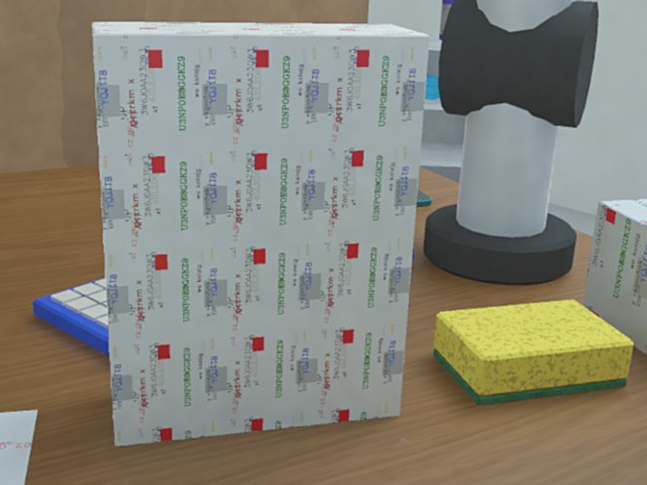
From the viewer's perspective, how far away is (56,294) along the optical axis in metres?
0.609

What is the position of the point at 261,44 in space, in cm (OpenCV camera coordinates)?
(-3.0, -9.7, 40.6)

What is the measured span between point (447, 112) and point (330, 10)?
17.85 inches

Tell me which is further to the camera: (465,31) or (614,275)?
(465,31)

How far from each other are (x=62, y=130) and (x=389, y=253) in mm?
652

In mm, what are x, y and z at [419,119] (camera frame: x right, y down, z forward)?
(50, -65, 442)

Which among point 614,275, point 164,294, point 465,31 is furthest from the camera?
point 465,31

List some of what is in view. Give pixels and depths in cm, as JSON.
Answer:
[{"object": "sponge", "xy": [530, 351], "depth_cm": 51.7}, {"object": "box", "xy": [256, 221], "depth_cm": 43.7}]

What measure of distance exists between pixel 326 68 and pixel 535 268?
35.0 centimetres

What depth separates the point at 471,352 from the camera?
52.1 centimetres

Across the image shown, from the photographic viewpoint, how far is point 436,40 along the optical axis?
2331 millimetres

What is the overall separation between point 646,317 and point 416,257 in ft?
0.742

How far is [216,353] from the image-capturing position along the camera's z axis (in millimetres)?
456

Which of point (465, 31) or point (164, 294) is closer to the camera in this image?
point (164, 294)

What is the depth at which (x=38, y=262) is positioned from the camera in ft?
2.345

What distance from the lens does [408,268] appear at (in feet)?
1.543

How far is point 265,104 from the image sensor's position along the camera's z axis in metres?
0.417

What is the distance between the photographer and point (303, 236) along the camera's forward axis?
446mm
